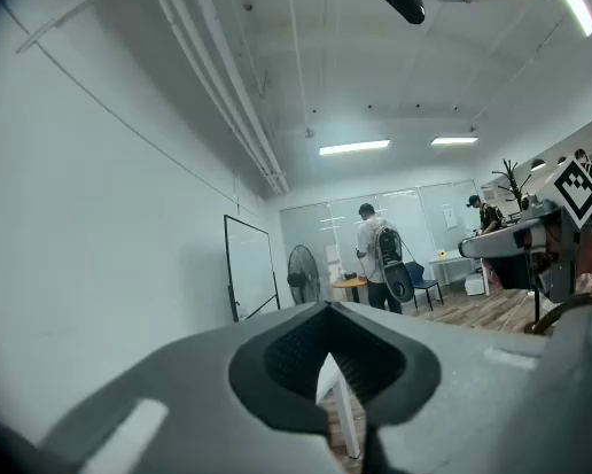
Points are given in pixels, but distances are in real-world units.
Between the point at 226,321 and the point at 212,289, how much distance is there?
0.358 meters

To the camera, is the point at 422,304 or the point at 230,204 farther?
the point at 422,304

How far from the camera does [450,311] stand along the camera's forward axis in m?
1.812

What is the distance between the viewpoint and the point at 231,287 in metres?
1.312

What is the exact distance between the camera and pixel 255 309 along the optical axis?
1.628 m

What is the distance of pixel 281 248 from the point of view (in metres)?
3.400

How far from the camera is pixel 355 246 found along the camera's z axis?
10.591 feet

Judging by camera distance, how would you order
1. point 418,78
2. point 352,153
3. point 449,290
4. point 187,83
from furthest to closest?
point 352,153 → point 449,290 → point 418,78 → point 187,83

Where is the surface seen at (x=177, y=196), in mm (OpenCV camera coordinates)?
(-934, -288, 1234)

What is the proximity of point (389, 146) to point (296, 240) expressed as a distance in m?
3.008

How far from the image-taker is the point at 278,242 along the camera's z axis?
11.237 feet

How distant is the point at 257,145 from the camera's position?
201.8 cm

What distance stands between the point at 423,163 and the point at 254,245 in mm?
4026

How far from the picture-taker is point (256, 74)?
137.9cm

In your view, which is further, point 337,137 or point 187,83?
point 337,137

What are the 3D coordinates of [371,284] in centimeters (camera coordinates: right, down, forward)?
(85.5, 56.5, 187.7)

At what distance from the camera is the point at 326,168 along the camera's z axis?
3494 mm

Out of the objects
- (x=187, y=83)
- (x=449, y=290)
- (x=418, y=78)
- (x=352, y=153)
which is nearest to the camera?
(x=187, y=83)

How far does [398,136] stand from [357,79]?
1625 millimetres

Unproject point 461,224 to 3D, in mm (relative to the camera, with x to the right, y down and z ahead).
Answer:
(3687, -192, 2841)

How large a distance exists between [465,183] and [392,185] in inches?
81.66

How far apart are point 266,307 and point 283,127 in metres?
3.000

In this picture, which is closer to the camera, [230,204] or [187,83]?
[187,83]
